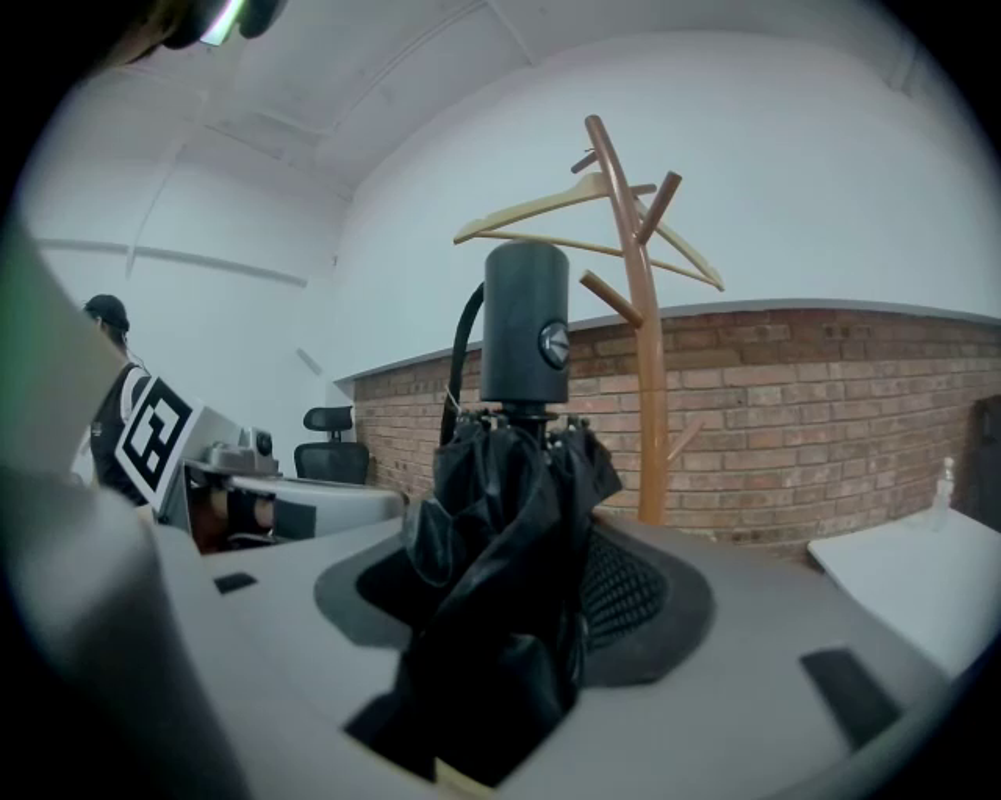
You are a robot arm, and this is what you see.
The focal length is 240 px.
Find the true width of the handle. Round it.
roughly 4 cm
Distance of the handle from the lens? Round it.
roughly 9 cm
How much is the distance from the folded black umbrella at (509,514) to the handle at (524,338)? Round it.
roughly 7 cm
